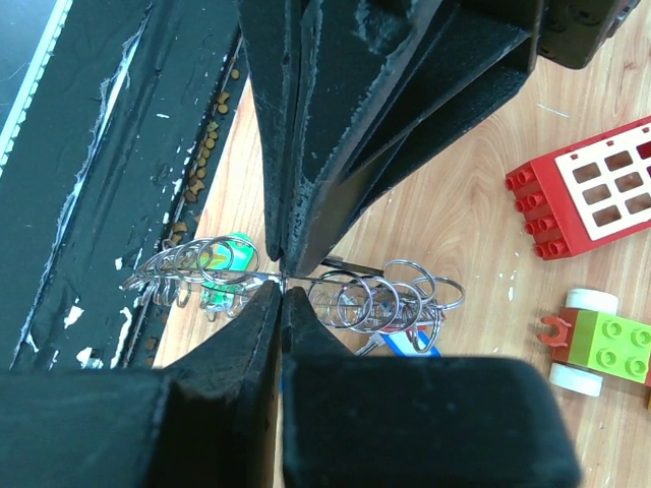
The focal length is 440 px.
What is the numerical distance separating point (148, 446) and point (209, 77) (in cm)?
30.5

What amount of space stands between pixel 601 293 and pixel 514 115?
13.0cm

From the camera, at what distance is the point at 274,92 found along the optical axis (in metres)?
0.084

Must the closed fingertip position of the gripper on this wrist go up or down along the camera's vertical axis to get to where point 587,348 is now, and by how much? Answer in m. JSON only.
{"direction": "down", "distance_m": 0.041}

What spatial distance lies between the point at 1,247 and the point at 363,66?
30.3 cm

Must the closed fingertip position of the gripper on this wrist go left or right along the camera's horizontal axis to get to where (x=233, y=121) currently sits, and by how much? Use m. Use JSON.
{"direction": "left", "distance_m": 0.049}

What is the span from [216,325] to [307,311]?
18.0cm

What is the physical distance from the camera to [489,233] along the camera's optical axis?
29.9 cm

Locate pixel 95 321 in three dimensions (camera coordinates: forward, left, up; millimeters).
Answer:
(275, 150, -51)

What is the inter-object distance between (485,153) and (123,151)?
24.8 cm

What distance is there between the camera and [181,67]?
0.299 m

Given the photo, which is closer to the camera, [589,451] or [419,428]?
[419,428]

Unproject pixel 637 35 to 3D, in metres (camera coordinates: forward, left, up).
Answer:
(0.323, -0.224, 0.150)

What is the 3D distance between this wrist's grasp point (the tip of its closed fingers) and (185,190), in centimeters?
18.4

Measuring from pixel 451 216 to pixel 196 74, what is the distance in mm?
201

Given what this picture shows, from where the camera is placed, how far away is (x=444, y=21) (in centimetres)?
8.8

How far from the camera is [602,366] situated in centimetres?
24.4

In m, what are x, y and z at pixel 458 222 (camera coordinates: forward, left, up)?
(0.298, -0.089, 0.015)

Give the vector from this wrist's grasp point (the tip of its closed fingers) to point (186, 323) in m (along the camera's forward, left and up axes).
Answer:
(0.130, 0.076, -0.035)

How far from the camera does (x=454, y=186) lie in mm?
301

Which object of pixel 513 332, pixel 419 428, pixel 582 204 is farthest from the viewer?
pixel 513 332

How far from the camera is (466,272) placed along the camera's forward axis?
0.294m

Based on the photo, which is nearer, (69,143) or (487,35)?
(487,35)

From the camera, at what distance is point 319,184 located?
0.295ft

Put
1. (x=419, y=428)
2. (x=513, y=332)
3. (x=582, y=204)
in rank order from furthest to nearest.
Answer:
(x=513, y=332)
(x=582, y=204)
(x=419, y=428)

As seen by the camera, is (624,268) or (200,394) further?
(624,268)

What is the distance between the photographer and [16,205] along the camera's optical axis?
0.277 metres
